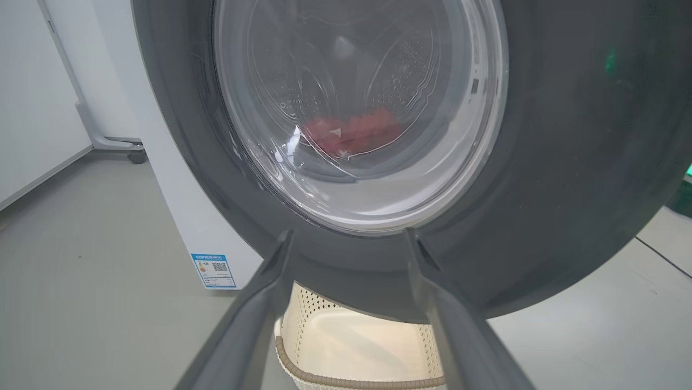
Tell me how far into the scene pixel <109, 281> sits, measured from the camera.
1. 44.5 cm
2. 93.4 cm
1. 44.5 cm
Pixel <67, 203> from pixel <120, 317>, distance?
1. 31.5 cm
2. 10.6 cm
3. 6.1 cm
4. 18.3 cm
1. 31.5 cm
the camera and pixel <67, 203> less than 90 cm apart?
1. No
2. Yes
2. Yes
